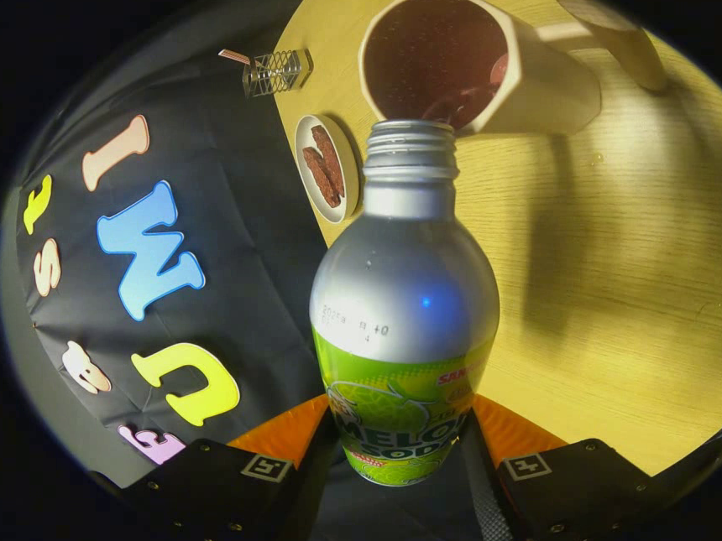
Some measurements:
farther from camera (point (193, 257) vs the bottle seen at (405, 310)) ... point (193, 257)
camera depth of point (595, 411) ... 187 mm
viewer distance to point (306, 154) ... 461 mm
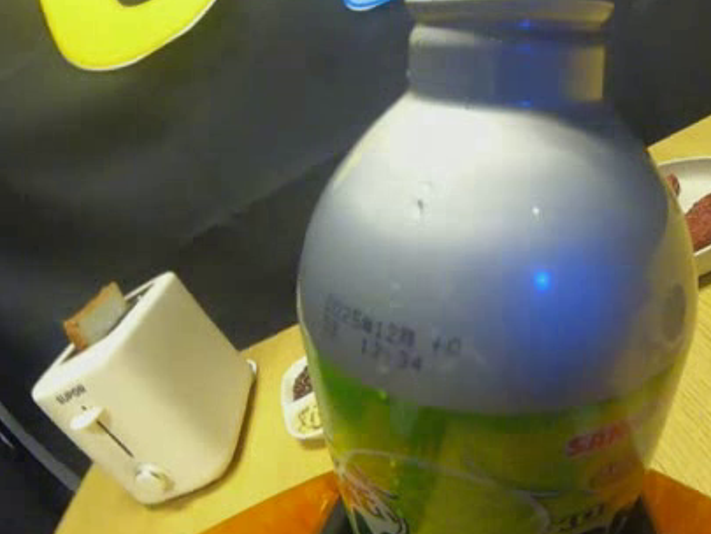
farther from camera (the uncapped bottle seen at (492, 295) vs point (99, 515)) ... point (99, 515)
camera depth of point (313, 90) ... 699 mm
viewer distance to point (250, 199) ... 724 mm
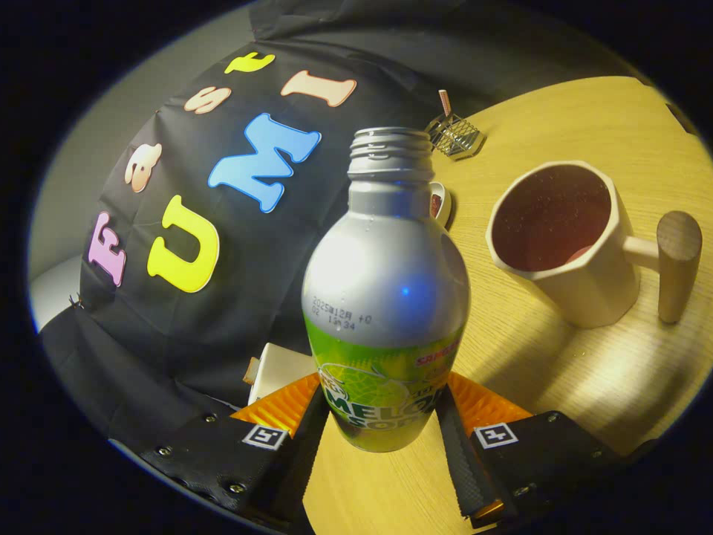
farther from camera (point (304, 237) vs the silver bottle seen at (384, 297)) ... point (304, 237)
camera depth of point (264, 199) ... 710 mm
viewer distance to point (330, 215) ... 750 mm
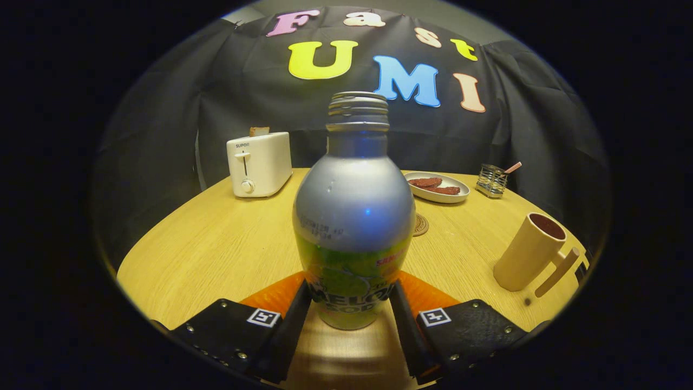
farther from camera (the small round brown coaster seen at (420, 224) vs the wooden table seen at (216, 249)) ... the small round brown coaster
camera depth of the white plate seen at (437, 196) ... 368 mm
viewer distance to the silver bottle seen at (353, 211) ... 71 mm
